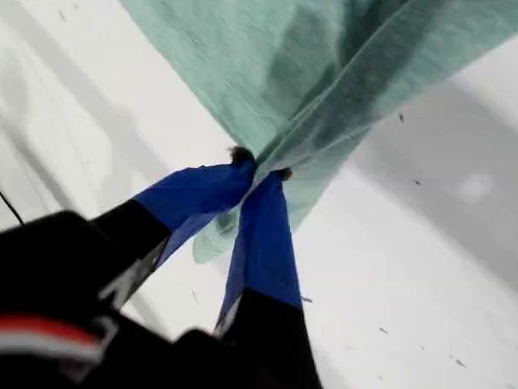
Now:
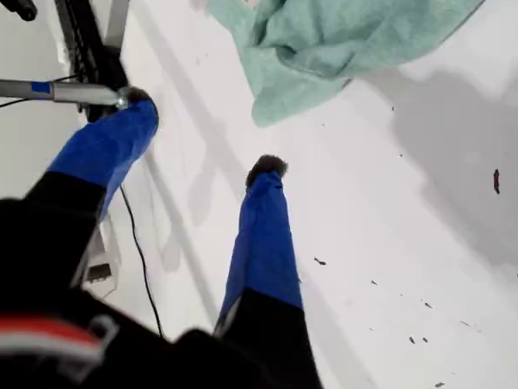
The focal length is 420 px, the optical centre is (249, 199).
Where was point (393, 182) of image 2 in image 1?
[397, 237]
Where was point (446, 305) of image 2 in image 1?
[477, 373]
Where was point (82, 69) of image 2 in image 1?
out of view
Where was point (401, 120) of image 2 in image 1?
[403, 166]
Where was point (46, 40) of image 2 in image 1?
out of view
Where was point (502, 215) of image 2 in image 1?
out of view
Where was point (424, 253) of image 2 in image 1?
[446, 318]
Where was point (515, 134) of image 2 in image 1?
out of view
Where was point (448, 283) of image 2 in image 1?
[480, 352]
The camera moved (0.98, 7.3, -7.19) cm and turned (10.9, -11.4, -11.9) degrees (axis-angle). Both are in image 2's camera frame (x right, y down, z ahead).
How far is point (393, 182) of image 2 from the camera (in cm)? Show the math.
In image 1: (397, 237)
Lens distortion: small
Corrected for the turn = (397, 237) rotated by (-10.9, 11.4, 11.9) degrees = (487, 372)
Disparity in y = 372 - 182 = 190 px
Pixels from centre = 372 - 199 = 173 px
Depth = (focal length × move down - pixels from centre × move ahead) / disparity = (420 × 7.3 - 173 × (-7.19)) / 190 = (3066 - (-1243.87)) / 190 = 4309.87 / 190 = 22.7 cm
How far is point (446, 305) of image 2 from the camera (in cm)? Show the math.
In image 1: (477, 373)
Lens distortion: small
Corrected for the turn = (477, 373) rotated by (-10.9, 11.4, 11.9) degrees = (575, 580)
Disparity in y = 580 - 305 = 275 px
Pixels from centre = 580 - 199 = 381 px
Depth = (focal length × move down - pixels from centre × move ahead) / disparity = (420 × 7.3 - 381 × (-7.19)) / 275 = (3066 - (-2739.39)) / 275 = 5805.39 / 275 = 21.1 cm
